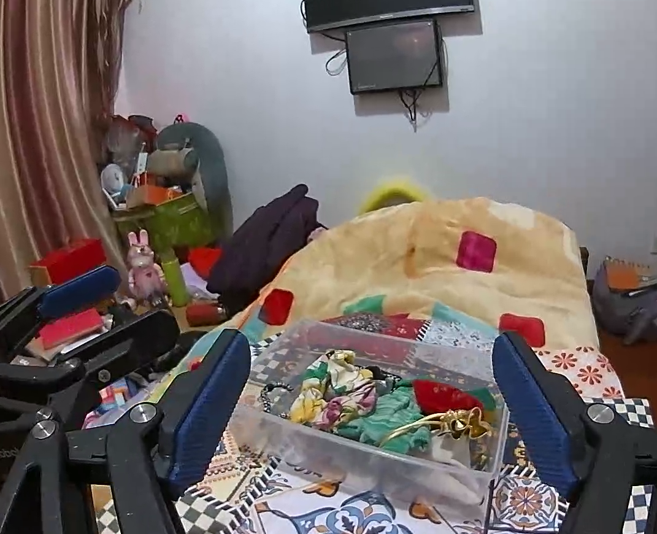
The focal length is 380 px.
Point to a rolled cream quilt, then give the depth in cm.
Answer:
(441, 256), 81.3 cm

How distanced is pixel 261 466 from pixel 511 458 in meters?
0.25

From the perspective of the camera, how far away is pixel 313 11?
54.45 inches

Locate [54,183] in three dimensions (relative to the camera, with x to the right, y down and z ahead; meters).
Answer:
(-1.441, -0.397, 1.563)

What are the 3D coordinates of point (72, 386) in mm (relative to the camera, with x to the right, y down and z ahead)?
(-89, 42, 104)

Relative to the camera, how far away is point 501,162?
1.44 m

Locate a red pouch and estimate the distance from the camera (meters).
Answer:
(441, 393), 0.319 meters

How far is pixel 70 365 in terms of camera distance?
0.359 ft

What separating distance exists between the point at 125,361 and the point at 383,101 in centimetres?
161.6

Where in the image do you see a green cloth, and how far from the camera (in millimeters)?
(380, 420), 311 millimeters

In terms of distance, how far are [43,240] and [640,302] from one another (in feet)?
8.81

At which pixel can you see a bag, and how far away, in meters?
(644, 301), 1.042 meters

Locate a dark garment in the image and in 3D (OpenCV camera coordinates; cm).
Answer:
[268, 239], at (-16.7, -7.4, 104.5)

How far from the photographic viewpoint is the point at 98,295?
0.680ft

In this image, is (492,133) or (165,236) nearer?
(492,133)

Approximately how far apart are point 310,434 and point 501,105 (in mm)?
1493

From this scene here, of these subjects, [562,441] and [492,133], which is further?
[492,133]

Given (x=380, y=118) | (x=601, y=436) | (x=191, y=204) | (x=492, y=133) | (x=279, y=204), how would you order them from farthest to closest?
(x=191, y=204) → (x=380, y=118) → (x=492, y=133) → (x=279, y=204) → (x=601, y=436)

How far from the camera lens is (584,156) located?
1.27 m

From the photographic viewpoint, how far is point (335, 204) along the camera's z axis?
182.2cm

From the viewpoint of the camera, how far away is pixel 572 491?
0.193 feet

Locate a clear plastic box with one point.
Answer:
(268,437)

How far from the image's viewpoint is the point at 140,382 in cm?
78.6
